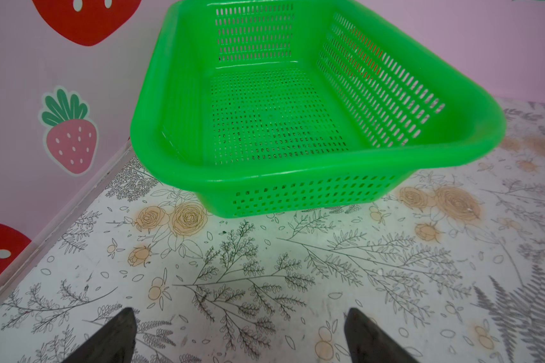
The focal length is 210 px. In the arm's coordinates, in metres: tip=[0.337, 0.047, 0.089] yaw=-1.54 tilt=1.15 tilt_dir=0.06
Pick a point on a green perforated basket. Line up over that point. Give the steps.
Green perforated basket: at (296, 107)
Spot straight below the gripper: (245, 346)
Error right in the image: about 0.081 m
Error up in the image: about 0.280 m
Image right, in the arm's axes = (cos(yaw), sin(yaw)) = (cos(-1.54), sin(-1.54)) = (0.031, -1.000)
Image up, in the arm's axes = (-sin(yaw), cos(yaw)) = (1.000, 0.031)
Move = error right * image right + error up * image up = 0.081 * (0.031, -1.000) + 0.280 * (1.000, 0.031) = (0.283, -0.072) m
Goal = tip + move = (0.337, 0.047) + (0.283, -0.072) = (0.620, -0.025) m
Distance to move = sqrt(0.283^2 + (-0.072)^2) = 0.292 m
Already lined up (within 0.02 m)? 0.292 >= 0.02, so no
